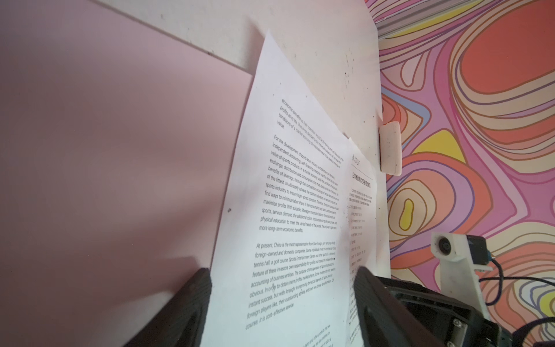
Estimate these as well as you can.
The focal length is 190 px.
The distance from the camera to the pale pink plastic folder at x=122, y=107 is seven centimetres.
To line the gripper up with the pale pink plastic folder, it should move six centimetres left and seven centimetres up.
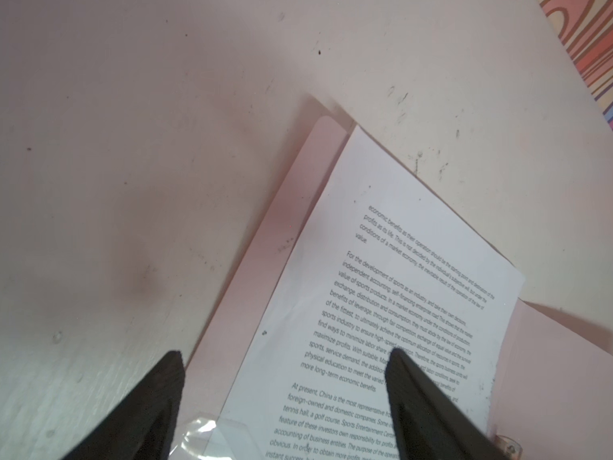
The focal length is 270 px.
The distance from the camera to the pale pink plastic folder at x=575, y=408 is twenty-eight centimetres.
To line the gripper up with the pale pink plastic folder at x=575, y=408, it should move thirty-two centimetres right and twenty-one centimetres down.
